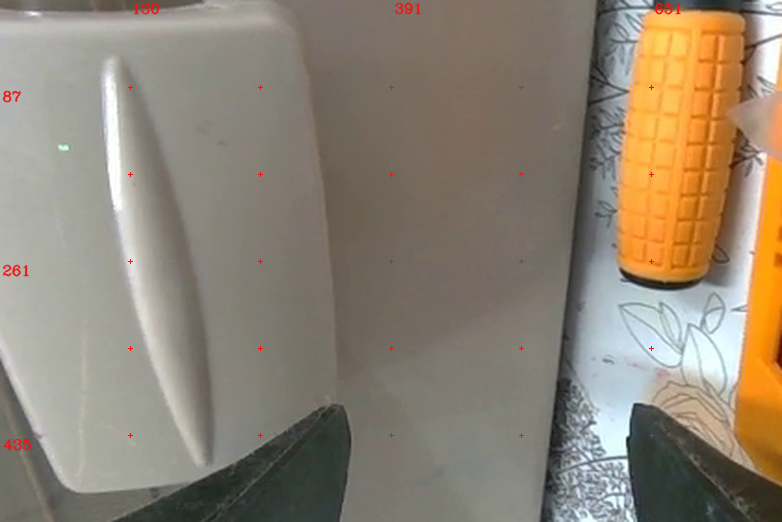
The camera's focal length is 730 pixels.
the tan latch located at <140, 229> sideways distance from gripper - Left: 55 mm
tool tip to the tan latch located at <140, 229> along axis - 5 mm
